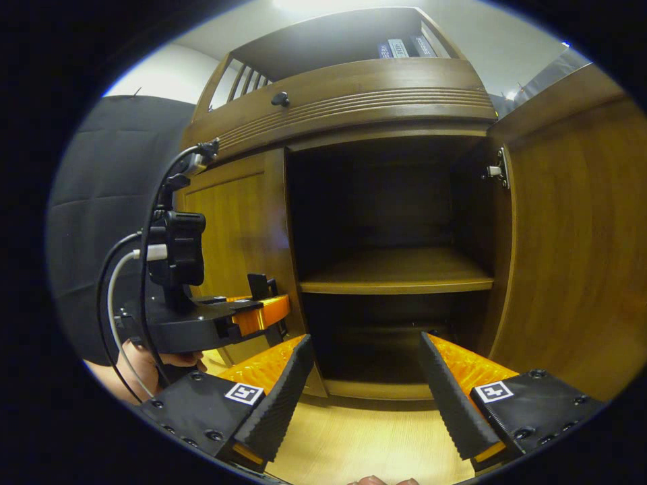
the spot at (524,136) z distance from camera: 4 inches
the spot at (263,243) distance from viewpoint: 12 inches
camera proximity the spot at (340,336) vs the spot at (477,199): the spot at (477,199)
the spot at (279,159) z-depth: 11 inches
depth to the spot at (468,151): 11 inches
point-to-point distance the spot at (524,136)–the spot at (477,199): 7 inches
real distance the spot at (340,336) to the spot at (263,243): 17 inches
